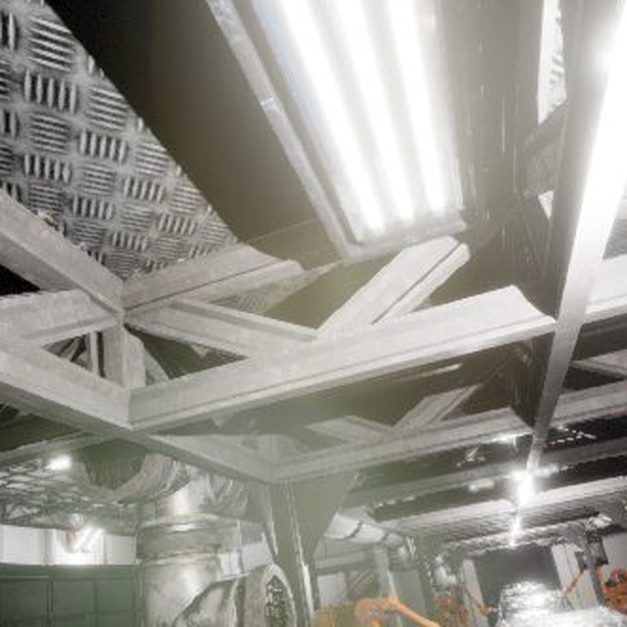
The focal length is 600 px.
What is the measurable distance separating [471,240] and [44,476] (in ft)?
86.1

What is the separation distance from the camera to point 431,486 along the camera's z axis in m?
6.13

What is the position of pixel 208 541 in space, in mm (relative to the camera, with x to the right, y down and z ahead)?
(-628, 1367, 3444)

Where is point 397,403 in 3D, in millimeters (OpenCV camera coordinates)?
(813, 906, 5858)

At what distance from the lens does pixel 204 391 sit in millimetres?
2771

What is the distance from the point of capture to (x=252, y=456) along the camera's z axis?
4198 mm

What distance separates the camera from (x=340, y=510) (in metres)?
6.35

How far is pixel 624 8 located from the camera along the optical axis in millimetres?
1131

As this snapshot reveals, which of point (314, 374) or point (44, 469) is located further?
point (44, 469)

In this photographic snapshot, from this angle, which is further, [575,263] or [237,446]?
[237,446]

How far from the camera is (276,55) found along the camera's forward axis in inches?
64.7

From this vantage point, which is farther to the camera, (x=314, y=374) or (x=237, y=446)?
(x=237, y=446)

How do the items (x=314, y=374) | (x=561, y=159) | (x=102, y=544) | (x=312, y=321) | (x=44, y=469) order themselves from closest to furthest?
(x=561, y=159) < (x=314, y=374) < (x=312, y=321) < (x=44, y=469) < (x=102, y=544)

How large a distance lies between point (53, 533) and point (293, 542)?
29.8 m

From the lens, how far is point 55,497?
93.4ft

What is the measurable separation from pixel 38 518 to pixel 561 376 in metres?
31.7

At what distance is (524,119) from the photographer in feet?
7.41

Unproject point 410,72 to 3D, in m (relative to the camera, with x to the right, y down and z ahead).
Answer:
(0.27, -0.65, 1.78)

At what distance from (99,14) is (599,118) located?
1.40 metres

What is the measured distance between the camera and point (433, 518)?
31.9ft

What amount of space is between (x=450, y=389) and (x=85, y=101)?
322cm

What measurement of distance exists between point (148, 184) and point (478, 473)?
4.77 m

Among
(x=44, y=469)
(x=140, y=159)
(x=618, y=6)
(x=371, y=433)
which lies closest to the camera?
(x=618, y=6)
